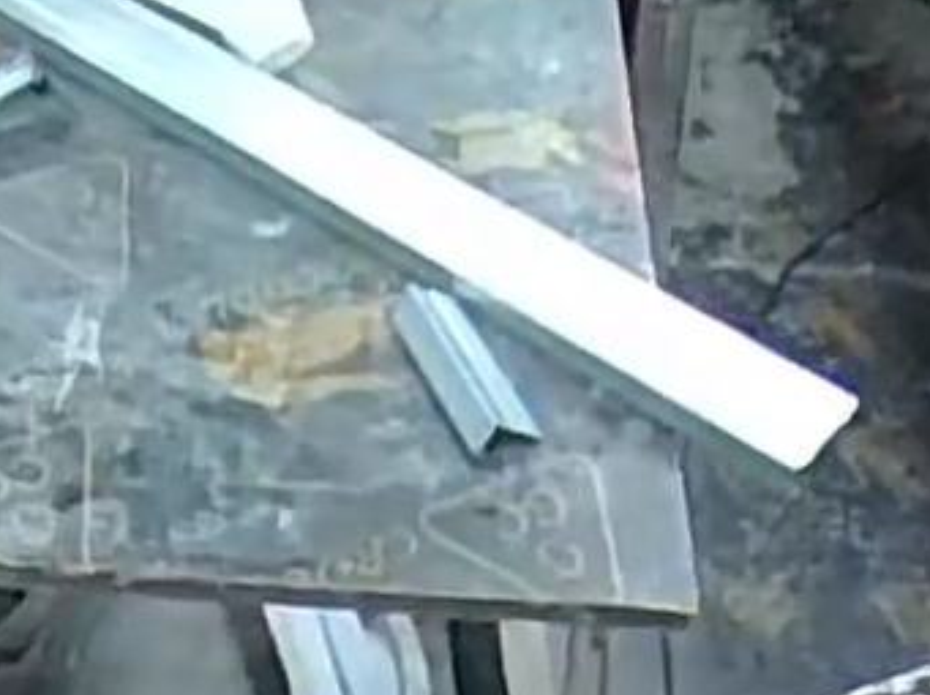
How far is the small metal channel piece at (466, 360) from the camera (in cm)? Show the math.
Edges: (408, 284), (503, 442)
Actual size ≈ 7.6 cm
Apparent size = sqrt((503 - 408)^2 + (442 - 284)^2) = 184 px
Focal length ≈ 1850 px
Depth = focal length * actual size / apparent size = 1850 * 7.6 / 184 = 76.4 cm
